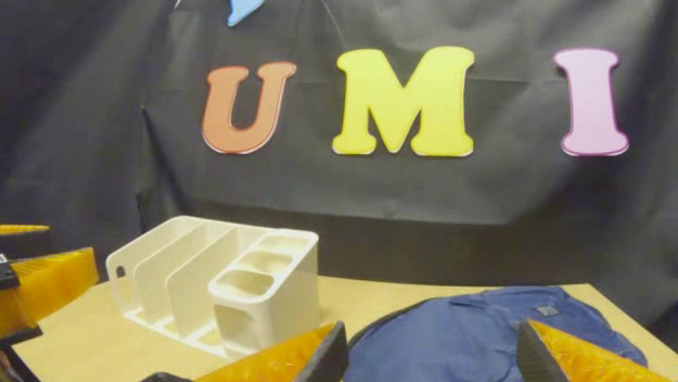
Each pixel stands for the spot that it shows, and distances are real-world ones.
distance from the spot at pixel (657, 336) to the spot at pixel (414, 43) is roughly 111.1 cm
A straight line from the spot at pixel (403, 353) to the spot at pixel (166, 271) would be 45.8 cm long.
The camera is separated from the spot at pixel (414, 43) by 80.9 cm.
